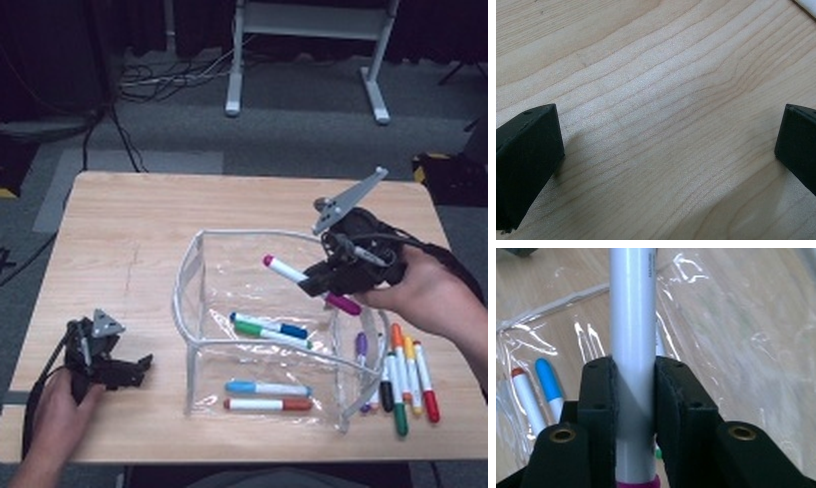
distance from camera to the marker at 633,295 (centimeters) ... 10
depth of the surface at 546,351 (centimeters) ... 33
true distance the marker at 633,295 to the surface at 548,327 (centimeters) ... 26
